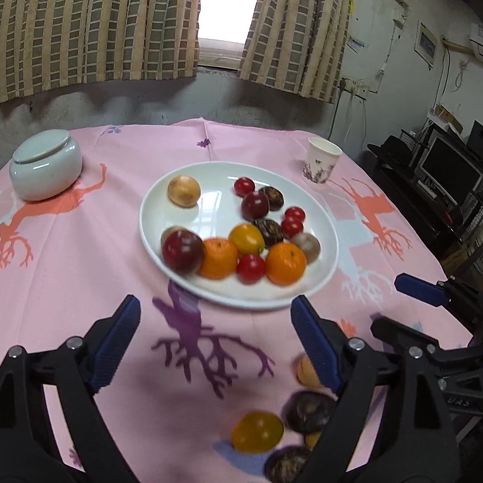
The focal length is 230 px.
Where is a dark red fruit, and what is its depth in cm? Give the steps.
Position in the image: (182, 249)
Edges: (164, 241), (202, 261)
Apparent size = sqrt((202 - 164)**2 + (261 - 241)**2) = 43 px
Physical size ~ 3.8 cm
Depth = focal length * physical size / apparent size = 230 * 3.8 / 43 = 20.3 cm
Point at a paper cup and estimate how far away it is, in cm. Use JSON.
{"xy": [323, 159], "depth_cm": 36.5}
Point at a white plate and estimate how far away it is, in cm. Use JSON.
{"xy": [149, 207], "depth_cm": 27.3}
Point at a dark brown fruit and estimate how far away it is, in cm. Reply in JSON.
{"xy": [269, 231], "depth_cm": 26.7}
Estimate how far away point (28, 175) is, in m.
0.249
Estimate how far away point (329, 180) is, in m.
0.436
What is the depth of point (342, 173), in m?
0.471
